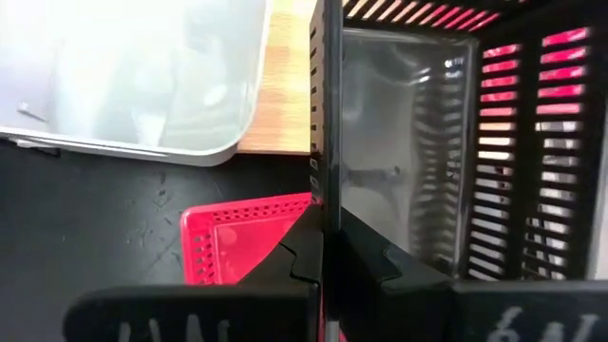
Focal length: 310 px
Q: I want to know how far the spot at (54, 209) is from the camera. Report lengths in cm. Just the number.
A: 22.8
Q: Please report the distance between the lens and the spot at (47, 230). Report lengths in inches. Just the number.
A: 8.9
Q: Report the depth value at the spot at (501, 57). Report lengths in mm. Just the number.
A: 173
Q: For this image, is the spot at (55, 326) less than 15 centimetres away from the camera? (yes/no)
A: No
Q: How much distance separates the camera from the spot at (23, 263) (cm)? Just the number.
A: 21.9
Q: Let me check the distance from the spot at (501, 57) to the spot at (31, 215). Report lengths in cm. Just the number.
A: 32.6
